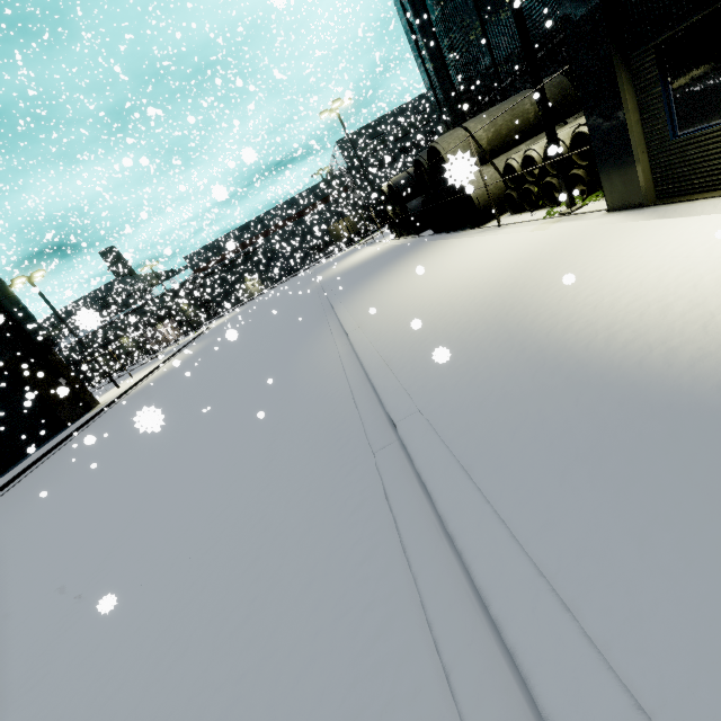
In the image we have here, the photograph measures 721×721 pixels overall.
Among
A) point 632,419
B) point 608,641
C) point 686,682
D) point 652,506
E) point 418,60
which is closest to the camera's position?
point 686,682

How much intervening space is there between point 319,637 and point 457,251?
10846 mm

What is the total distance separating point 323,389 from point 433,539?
4.65 m

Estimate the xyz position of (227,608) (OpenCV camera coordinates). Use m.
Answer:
(-1.26, 2.34, 3.39)

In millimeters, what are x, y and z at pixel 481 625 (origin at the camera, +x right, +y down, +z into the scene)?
(733, 1606, 2182)

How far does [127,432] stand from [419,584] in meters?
13.8

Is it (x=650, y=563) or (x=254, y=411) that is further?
(x=254, y=411)

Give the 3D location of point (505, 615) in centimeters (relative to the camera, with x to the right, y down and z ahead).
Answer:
(80, 140, 198)

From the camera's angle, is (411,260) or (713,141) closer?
(713,141)

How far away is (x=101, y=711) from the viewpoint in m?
3.08

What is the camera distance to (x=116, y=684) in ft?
10.7

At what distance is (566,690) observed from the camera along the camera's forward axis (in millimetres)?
1605

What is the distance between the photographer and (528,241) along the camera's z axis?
27.8ft

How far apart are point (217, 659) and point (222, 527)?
179 centimetres

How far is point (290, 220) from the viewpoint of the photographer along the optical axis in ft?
202

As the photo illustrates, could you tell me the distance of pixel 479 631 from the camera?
7.09 feet

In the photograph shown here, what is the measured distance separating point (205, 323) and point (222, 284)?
8999 mm

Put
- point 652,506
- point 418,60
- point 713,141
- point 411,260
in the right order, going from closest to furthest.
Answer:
point 652,506 < point 713,141 < point 411,260 < point 418,60

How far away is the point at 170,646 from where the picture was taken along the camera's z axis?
131 inches

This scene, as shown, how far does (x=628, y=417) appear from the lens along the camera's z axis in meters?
2.76

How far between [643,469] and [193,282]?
67936 millimetres

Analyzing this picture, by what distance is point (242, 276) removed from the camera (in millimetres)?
63250
